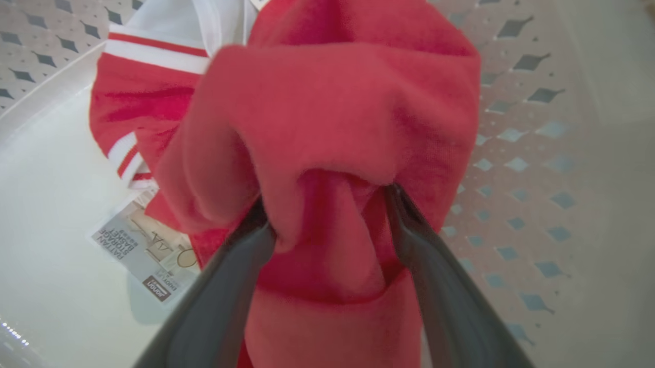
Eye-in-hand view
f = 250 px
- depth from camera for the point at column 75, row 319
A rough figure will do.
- About 6 inches from the camera.
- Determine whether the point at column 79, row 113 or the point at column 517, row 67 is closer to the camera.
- The point at column 517, row 67, by the look of it.
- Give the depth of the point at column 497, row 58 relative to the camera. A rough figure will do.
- Close to 4 inches.
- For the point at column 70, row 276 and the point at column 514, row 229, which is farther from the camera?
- The point at column 70, row 276 is farther.
